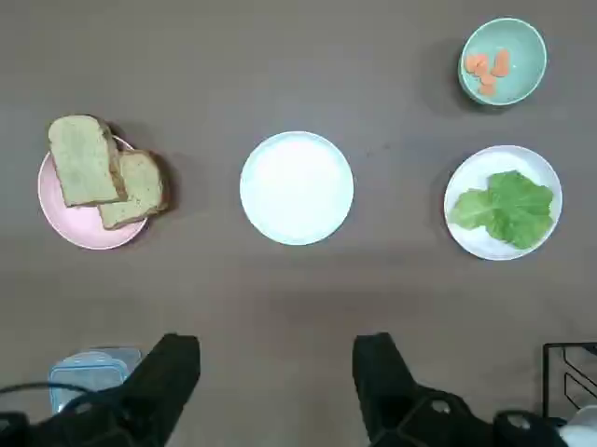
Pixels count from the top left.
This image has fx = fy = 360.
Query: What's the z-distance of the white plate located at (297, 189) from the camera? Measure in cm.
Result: 60.0 centimetres
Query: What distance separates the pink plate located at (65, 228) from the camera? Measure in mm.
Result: 618 millimetres
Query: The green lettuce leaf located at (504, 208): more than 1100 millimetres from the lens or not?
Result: no
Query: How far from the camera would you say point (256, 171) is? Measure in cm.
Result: 59.3 centimetres
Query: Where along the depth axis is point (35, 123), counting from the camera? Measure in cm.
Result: 61.9 centimetres
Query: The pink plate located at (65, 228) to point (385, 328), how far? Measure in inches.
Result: 22.8 inches
